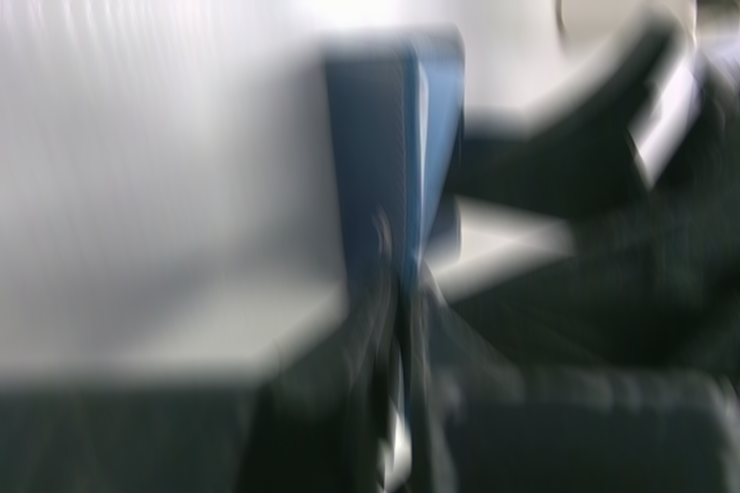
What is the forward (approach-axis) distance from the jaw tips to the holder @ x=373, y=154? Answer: around 43 millimeters
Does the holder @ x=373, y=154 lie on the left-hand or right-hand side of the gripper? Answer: left
